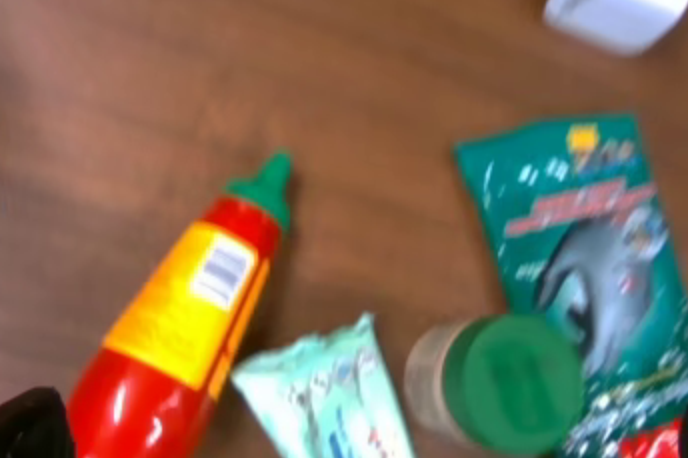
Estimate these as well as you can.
If this photo were printed on thin paper and viewed from the front, which side would the red bottle at (153, 383) be on, left or right?
A: right B: left
Answer: B
With y measured downward from the top of the image, whose center has the higher y number, the barcode or the red bottle at (153, 383)?
A: the barcode B: the red bottle
Answer: B
To remove the barcode from the shot by discarding one half, right or left, which half goes?
A: left B: right
Answer: A
